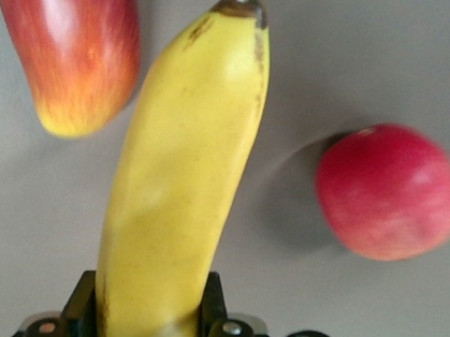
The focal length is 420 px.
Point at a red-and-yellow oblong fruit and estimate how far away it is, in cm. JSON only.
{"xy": [70, 13], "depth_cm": 19.2}
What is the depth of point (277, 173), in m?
0.284
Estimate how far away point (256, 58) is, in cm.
11.7
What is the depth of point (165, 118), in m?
0.118
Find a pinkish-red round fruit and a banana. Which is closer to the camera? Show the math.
Pinkish-red round fruit: pixel (390, 193), depth: about 21.9 cm
Banana: pixel (183, 178), depth: about 12.0 cm
Depths: 12.0 < 21.9
Closer: banana
